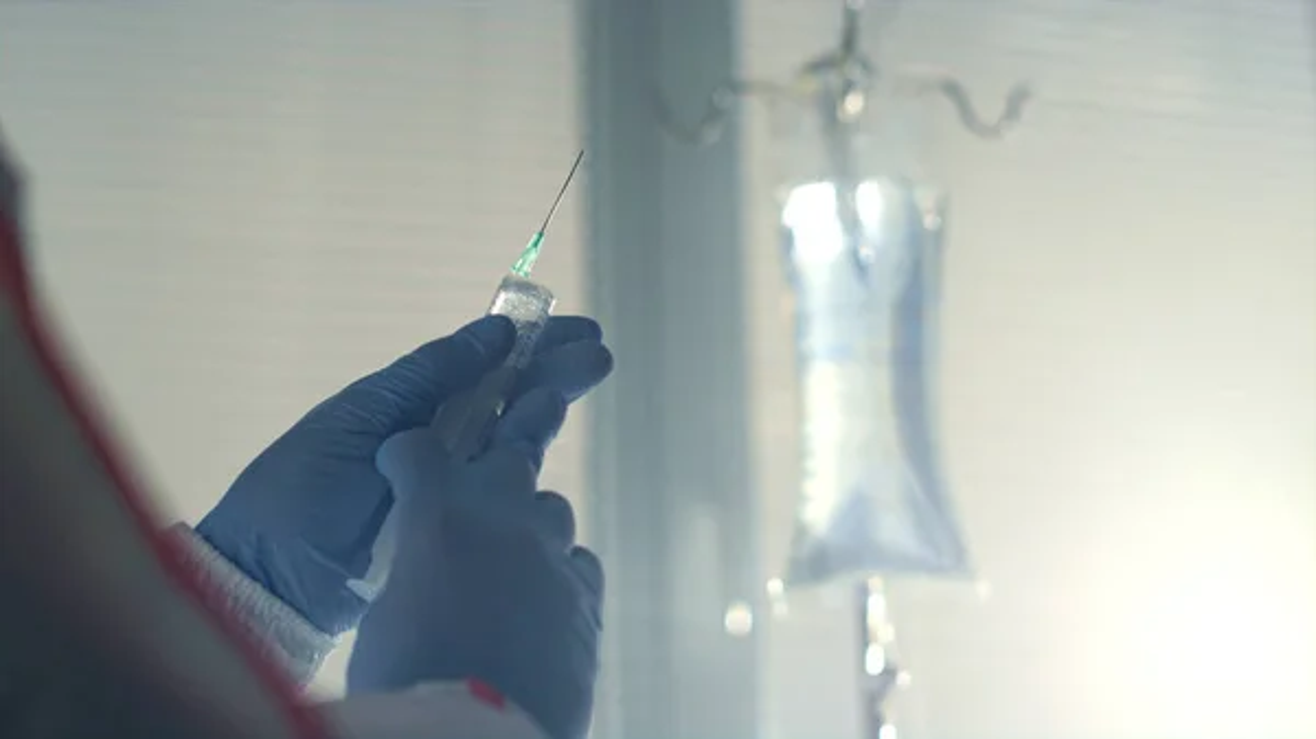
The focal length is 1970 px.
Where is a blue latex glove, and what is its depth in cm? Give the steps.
Position in the image: (338, 470)
Opposite edges: (237, 566), (575, 316)
Size in the image = sqrt((575 - 237)^2 + (566 - 316)^2) = 420 px
Real size: about 17.0 cm
Distance from the camera = focal length * real size / size in the image = 1970 * 17.0 / 420 = 79.7 cm
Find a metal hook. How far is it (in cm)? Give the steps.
Position in the image: (713, 110)
Opposite edges: (661, 126), (790, 86)
Size in the image = sqrt((790 - 661)^2 + (126 - 86)^2) = 135 px
Real size: about 8.1 cm
Distance from the camera = focal length * real size / size in the image = 1970 * 8.1 / 135 = 118.2 cm
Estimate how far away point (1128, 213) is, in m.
1.237
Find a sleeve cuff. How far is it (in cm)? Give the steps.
Position in the image: (257, 610)
Opposite edges: (172, 527), (319, 667)
Size in the image = sqrt((319 - 172)^2 + (667 - 527)^2) = 203 px
Real size: about 8.1 cm
Distance from the camera = focal length * real size / size in the image = 1970 * 8.1 / 203 = 78.6 cm
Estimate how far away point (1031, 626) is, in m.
1.174
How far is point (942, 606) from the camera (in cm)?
116.2
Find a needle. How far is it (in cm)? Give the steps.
Position in the image: (542, 231)
Opposite edges: (518, 275), (584, 150)
Size in the image = sqrt((584 - 518)^2 + (275 - 150)^2) = 141 px
Real size: about 6.0 cm
Distance from the camera = focal length * real size / size in the image = 1970 * 6.0 / 141 = 83.8 cm
